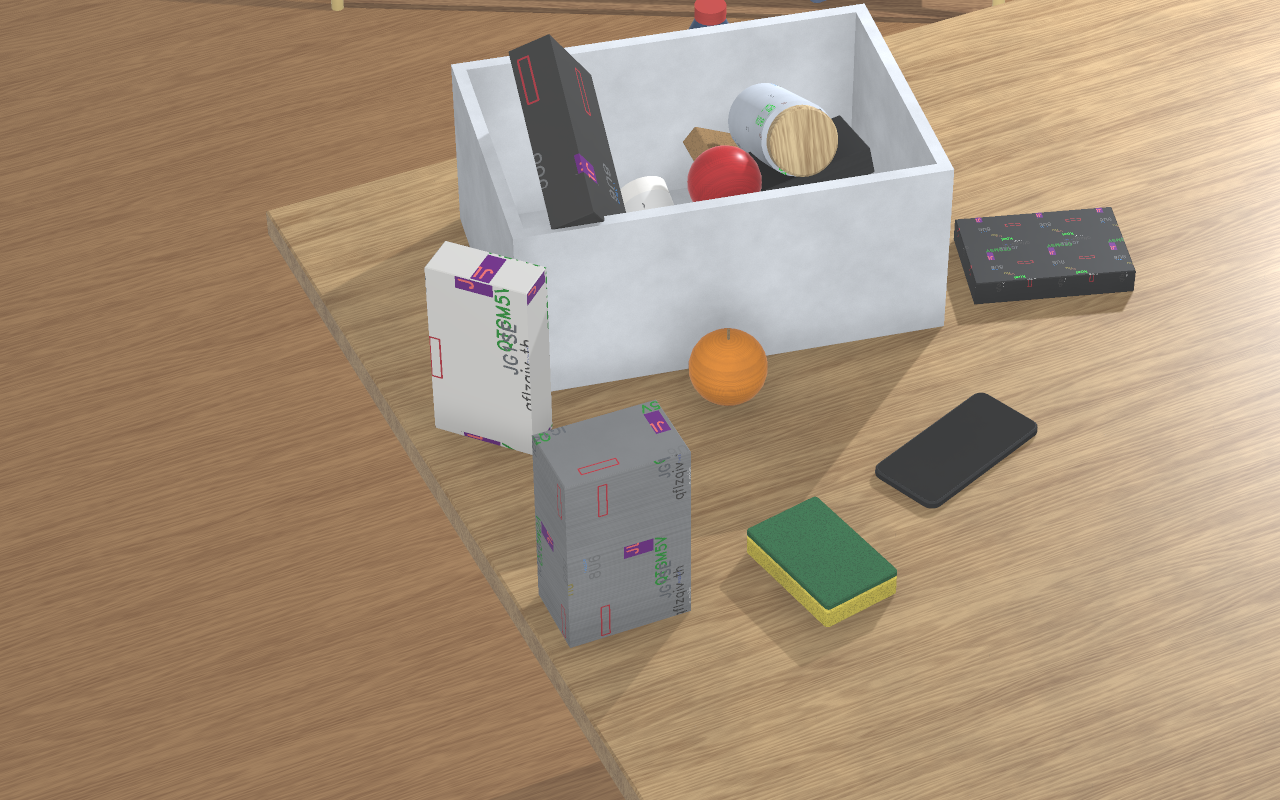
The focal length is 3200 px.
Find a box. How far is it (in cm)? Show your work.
Position in the image: (613, 522)
Opposite edges: (536, 527), (690, 520)
Size in pixels = sqrt((690 - 536)^2 + (527 - 520)^2) = 154 px
True size: about 12.0 cm
Depth = focal length * true size / size in pixels = 3200 * 12.0 / 154 = 249.4 cm
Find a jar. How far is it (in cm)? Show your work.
Position in the image: (783, 130)
Opposite edges: (766, 163), (799, 97)
Size in pixels = sqrt((799 - 766)^2 + (163 - 97)^2) = 74 px
True size: about 6.3 cm
Depth = focal length * true size / size in pixels = 3200 * 6.3 / 74 = 272.4 cm
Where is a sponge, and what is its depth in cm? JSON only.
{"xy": [821, 561], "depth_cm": 254.4}
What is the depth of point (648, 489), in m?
2.436
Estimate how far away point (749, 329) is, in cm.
275.6
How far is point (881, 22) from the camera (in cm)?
427.0
